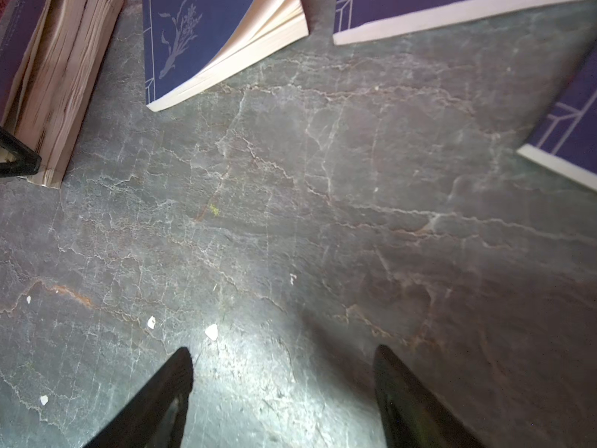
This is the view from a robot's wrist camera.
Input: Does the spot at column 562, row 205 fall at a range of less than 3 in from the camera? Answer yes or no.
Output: no
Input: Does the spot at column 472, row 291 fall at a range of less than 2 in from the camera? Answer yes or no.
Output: no
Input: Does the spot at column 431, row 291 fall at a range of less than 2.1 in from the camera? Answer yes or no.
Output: no
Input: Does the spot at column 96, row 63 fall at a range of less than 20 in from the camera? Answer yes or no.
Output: yes
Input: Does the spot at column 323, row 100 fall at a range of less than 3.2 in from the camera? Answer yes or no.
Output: no
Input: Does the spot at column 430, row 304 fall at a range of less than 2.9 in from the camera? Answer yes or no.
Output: no
